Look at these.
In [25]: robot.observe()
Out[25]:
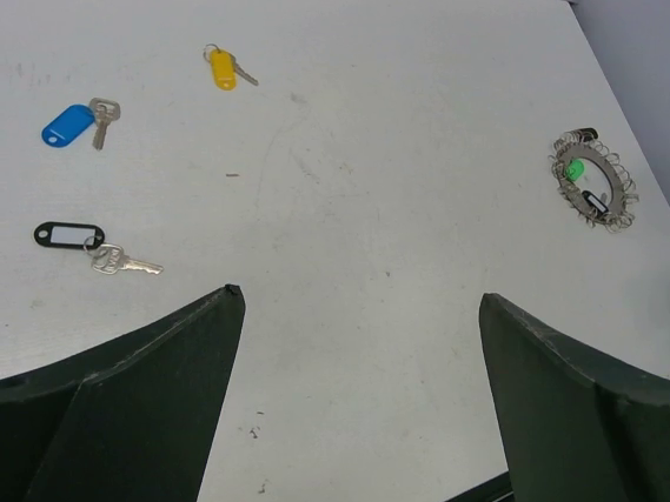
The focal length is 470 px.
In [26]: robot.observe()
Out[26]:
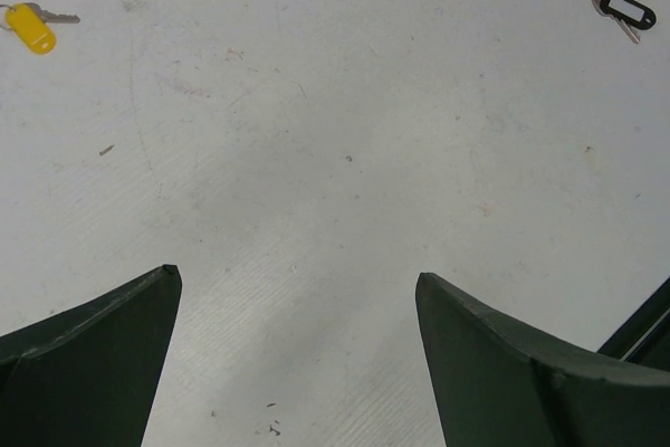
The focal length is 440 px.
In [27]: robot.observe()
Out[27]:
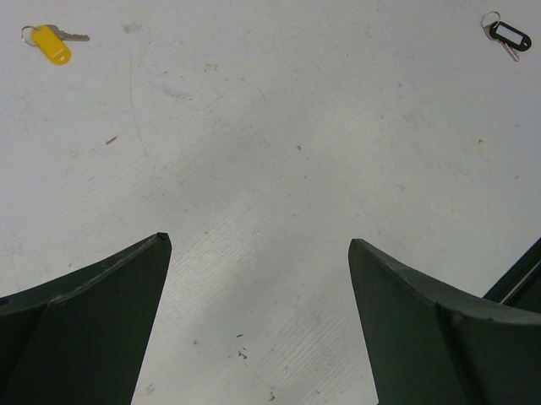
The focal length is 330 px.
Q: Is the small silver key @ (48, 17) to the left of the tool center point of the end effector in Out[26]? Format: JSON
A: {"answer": true}
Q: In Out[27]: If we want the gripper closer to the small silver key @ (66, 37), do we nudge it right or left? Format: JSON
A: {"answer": "left"}
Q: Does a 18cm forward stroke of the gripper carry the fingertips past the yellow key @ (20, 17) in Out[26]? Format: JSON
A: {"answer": false}
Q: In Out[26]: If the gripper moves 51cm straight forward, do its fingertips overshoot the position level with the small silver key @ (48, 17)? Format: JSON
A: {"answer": true}
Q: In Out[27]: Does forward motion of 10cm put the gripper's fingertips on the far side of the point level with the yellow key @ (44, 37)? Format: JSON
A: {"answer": false}
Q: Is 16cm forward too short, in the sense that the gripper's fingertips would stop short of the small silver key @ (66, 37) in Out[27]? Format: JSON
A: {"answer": true}
